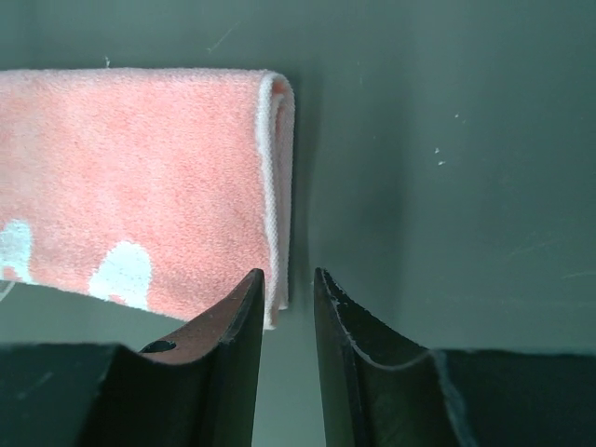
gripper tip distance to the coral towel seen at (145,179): 8.6 cm
